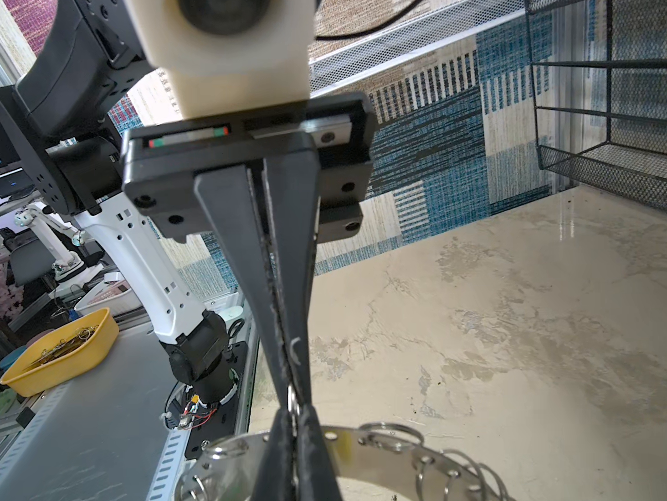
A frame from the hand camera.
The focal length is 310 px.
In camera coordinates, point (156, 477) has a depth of 0.410 metres.
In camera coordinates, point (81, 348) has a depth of 0.624 metres.
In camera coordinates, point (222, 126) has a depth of 0.113 metres.
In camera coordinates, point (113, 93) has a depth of 0.229 metres.
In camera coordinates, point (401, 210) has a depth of 0.750 metres.
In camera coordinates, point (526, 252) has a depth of 0.582 metres.
